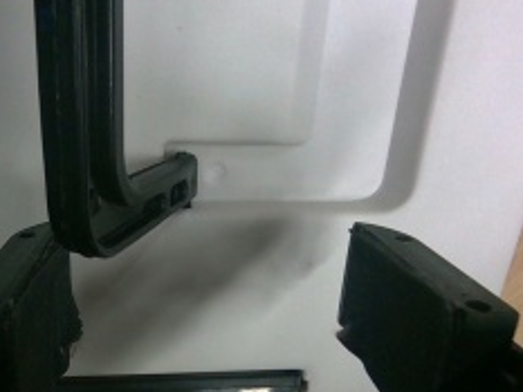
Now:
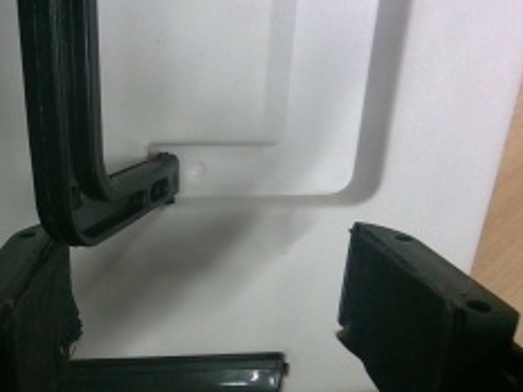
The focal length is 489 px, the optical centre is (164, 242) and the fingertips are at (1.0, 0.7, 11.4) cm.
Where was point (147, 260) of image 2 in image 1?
[160, 271]
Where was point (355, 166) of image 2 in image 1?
[387, 170]
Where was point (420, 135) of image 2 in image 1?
[458, 137]
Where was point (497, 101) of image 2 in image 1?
out of view
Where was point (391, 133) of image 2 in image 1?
[427, 135]
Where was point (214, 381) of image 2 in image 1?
out of view
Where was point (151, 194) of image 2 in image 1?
[170, 197]
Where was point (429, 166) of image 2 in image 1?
[467, 171]
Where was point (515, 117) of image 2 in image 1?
out of view
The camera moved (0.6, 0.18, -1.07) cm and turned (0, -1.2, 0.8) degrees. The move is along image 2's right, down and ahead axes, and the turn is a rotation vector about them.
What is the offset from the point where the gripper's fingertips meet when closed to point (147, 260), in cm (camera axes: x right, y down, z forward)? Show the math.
Same point in image 1: (160, 271)
Lens distortion: small
Corrected for the turn = (160, 271) rotated by (0, 1.2, -0.8) degrees = (171, 271)
Parallax in x = 171 - 147 = 24 px
Pixels from centre = 171 - 164 = 7 px
Depth = (focal length * move right - pixels from centre * move ahead) / parallax = (489 * 0.6 - 7 * (-1.07)) / 24 = (293.4 - (-7.49)) / 24 = 300.89 / 24 = 12.5 cm
Right of the camera = (x - centre x) * depth / focal length = (147 - 164) * 12.5 / 489 = -0.4 cm
Down from the camera = (y - centre y) * depth / focal length = (260 - 242) * 12.5 / 489 = 0.5 cm
Offset = (right, down, depth) - fingertips = (-0.4, 0.5, 12.5) - (1.0, 0.7, 11.4) = (-1.4, -0.2, 1.1) cm
Between the fingers? maybe
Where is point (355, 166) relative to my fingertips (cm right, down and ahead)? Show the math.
Same point in image 1: (387, 170)
Lens distortion: small
Corrected for the turn = (387, 170) rotated by (0, 1.2, -0.8) degrees = (398, 166)
Parallax in x = 398 - 355 = 43 px
Pixels from centre = 398 - 164 = 234 px
Depth = (focal length * move right - pixels from centre * move ahead) / parallax = (489 * 0.6 - 234 * (-1.07)) / 43 = (293.4 - (-250.38)) / 43 = 543.78 / 43 = 12.6 cm
Right of the camera = (x - centre x) * depth / focal length = (355 - 164) * 12.6 / 489 = 4.9 cm
Down from the camera = (y - centre y) * depth / focal length = (166 - 242) * 12.6 / 489 = -2.0 cm
Offset = (right, down, depth) - fingertips = (4.9, -2.0, 12.6) - (1.0, 0.7, 11.4) = (3.9, -2.7, 1.2) cm
Between the fingers? no
